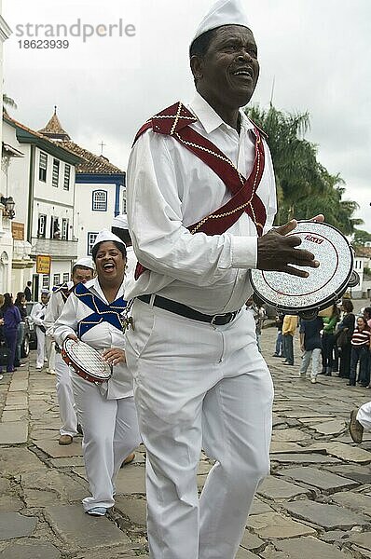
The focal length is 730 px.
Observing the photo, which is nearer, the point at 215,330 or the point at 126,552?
the point at 215,330

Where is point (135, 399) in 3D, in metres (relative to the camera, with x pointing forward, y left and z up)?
(2.97, 0.20, -0.49)

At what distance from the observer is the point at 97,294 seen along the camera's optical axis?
5.19m

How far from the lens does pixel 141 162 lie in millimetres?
2793

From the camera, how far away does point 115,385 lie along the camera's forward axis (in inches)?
191

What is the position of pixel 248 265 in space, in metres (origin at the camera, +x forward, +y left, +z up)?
(2.67, -0.23, 0.05)

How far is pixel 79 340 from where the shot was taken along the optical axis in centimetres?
515

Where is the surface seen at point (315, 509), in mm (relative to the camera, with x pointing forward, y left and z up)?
(5070, -903, -1595)

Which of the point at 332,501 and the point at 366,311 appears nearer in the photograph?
the point at 332,501

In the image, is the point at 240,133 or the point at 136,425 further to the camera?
the point at 136,425

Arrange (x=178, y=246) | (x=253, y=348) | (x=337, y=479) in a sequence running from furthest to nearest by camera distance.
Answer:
(x=337, y=479) > (x=253, y=348) > (x=178, y=246)

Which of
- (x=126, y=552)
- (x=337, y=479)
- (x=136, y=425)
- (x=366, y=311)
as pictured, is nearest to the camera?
(x=126, y=552)

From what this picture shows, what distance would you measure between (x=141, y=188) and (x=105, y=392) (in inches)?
93.9

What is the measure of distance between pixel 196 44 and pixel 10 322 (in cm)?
1230

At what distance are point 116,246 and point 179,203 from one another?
2406 millimetres

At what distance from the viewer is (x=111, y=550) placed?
4.13 meters

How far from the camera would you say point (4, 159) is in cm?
3162

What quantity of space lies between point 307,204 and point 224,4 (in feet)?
135

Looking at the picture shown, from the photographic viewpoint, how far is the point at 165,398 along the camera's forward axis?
279 cm

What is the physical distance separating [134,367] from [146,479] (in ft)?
1.48

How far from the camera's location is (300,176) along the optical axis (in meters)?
38.7

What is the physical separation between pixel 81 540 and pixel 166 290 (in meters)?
2.12

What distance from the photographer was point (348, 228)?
2335 inches
